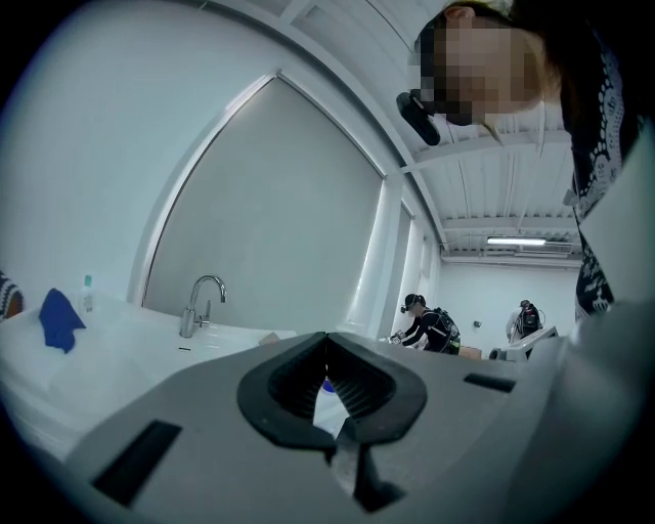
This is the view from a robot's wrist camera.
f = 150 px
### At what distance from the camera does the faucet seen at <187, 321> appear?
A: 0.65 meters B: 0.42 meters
B

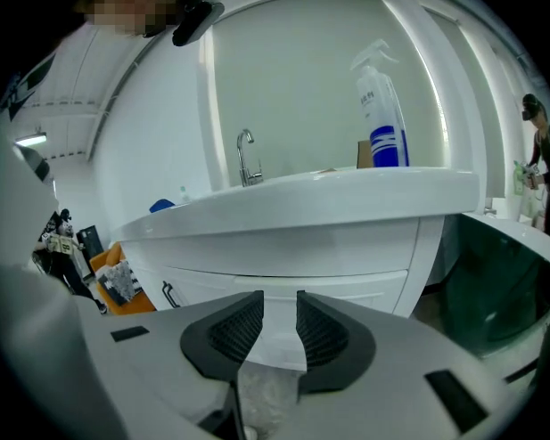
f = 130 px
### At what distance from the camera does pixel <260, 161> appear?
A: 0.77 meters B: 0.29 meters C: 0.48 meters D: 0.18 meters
A

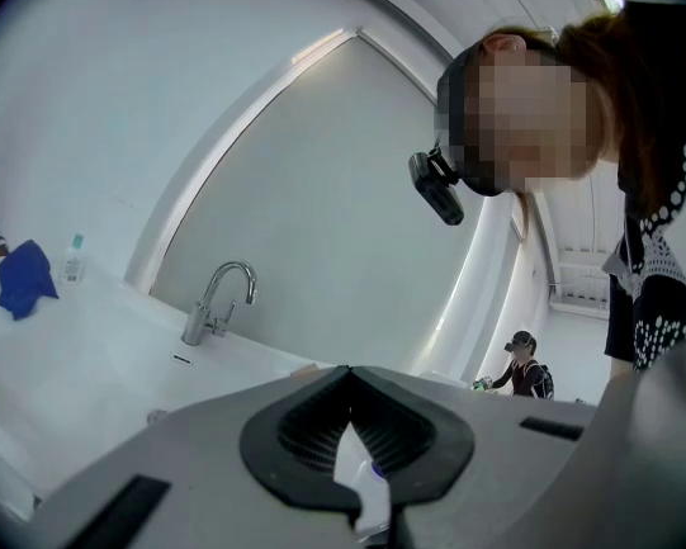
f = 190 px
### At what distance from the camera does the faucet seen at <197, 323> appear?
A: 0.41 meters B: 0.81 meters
A

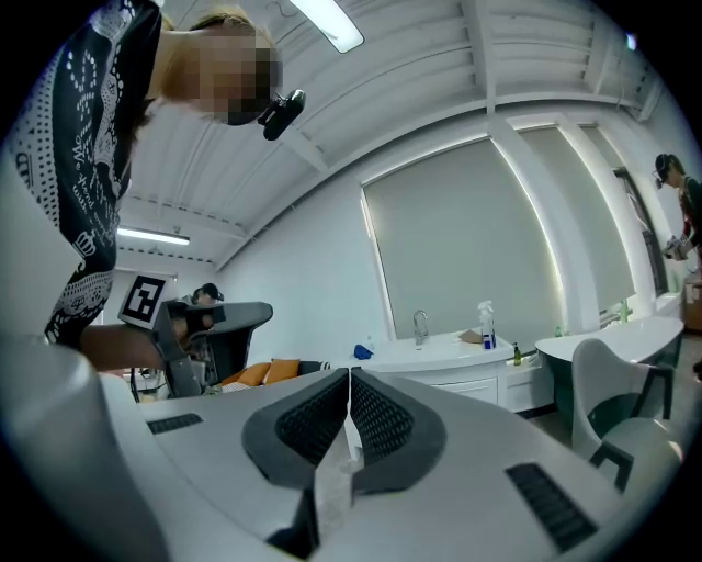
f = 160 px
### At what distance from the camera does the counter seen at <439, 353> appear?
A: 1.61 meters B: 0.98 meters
B

